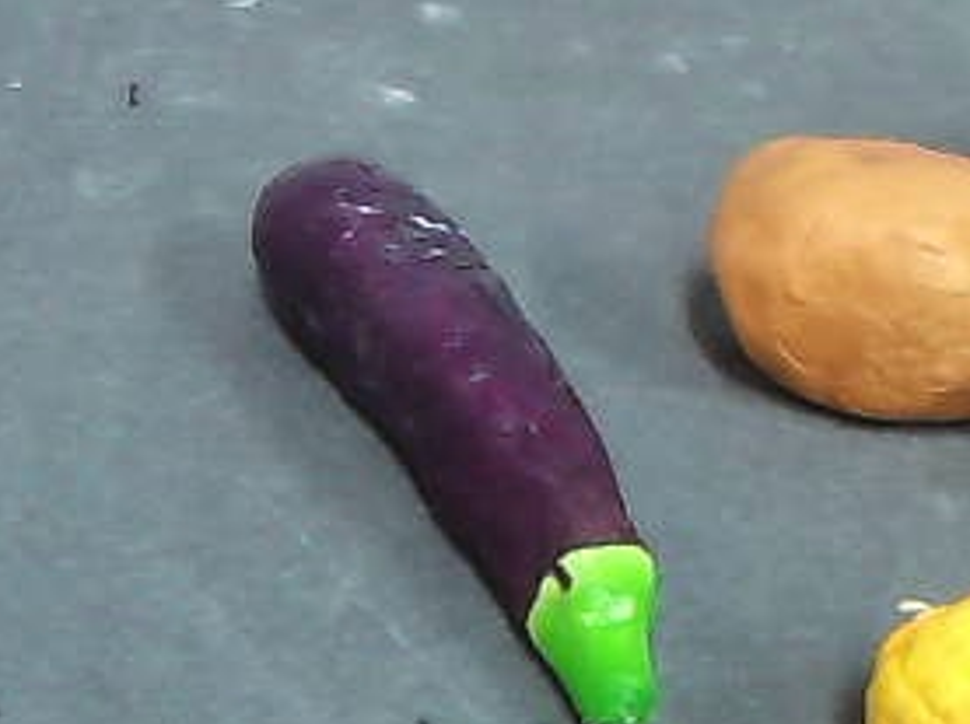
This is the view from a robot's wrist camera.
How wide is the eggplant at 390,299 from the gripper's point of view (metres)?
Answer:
0.036 m
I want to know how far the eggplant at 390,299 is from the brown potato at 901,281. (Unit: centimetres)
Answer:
10.9 cm
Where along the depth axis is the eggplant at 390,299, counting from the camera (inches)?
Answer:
12.6 in
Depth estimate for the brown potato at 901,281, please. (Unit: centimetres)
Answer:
33.8 cm
